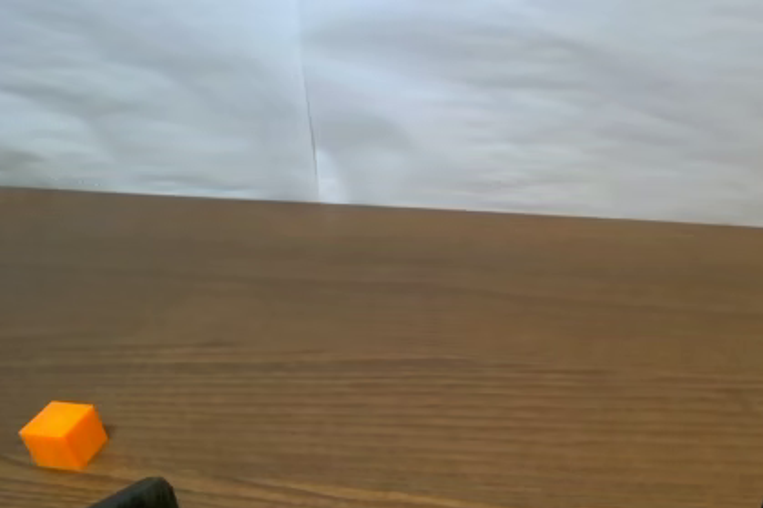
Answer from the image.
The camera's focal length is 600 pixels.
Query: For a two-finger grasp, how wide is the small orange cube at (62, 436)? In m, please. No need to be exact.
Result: 0.04 meters
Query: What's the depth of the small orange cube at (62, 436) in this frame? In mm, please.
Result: 319 millimeters
